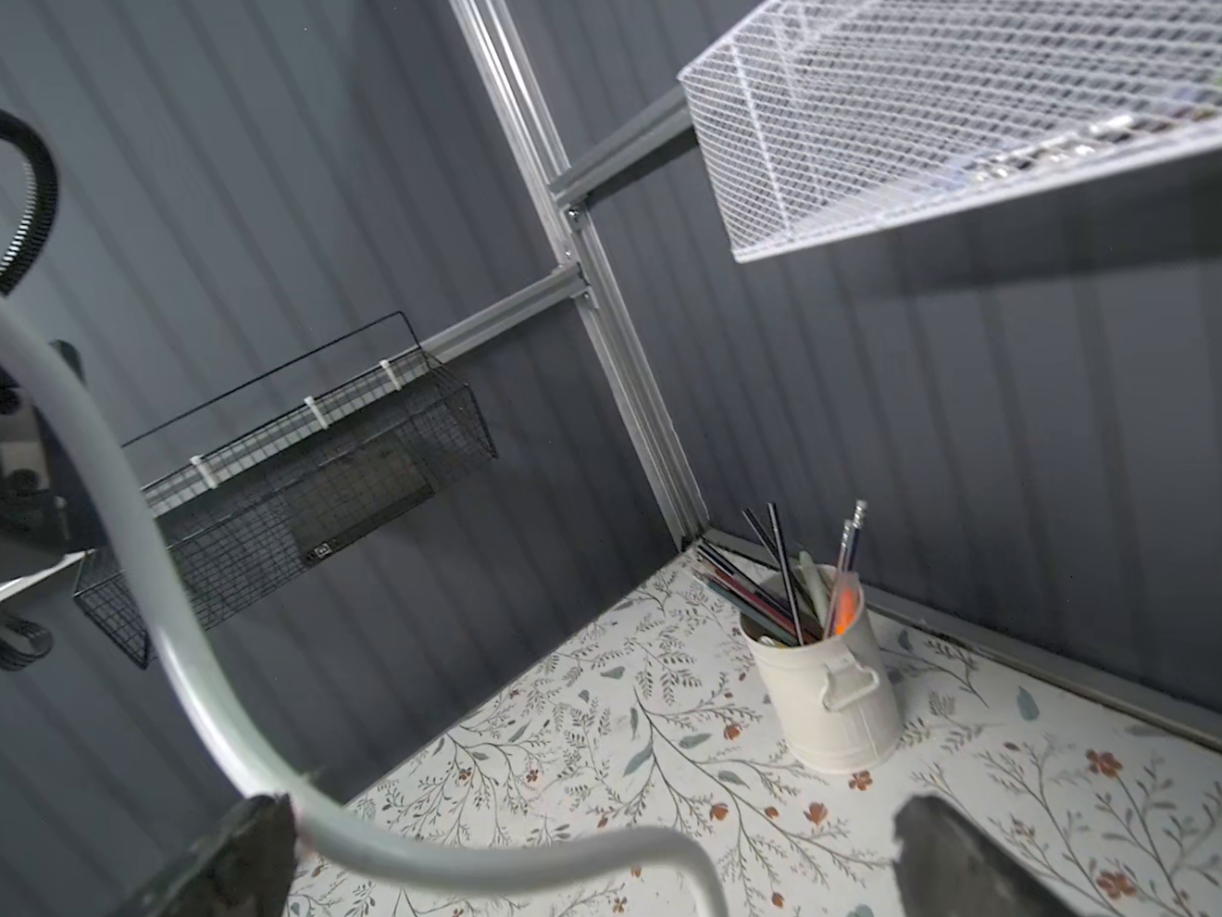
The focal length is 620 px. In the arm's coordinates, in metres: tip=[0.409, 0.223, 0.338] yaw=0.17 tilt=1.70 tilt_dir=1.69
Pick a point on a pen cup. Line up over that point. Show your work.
Pen cup: at (827, 692)
Going straight down, the gripper lands: below the image
Offset right in the image ≈ 0.070 m
Offset up in the image ≈ 0.288 m
Image right, in the arm's axes = (cos(yaw), sin(yaw)) = (cos(0.17), sin(0.17)) = (0.986, 0.169)
Image up, in the arm's axes = (-sin(yaw), cos(yaw)) = (-0.169, 0.986)
Move = offset right * image right + offset up * image up = 0.070 * (0.986, 0.169) + 0.288 * (-0.169, 0.986) = (0.020, 0.296) m
Target = tip + move = (0.409, 0.223) + (0.020, 0.296) = (0.429, 0.519) m
Distance to move = sqrt(0.020^2 + 0.296^2) = 0.297 m
Lined up already (within 0.02 m)? 0.297 >= 0.02, so no
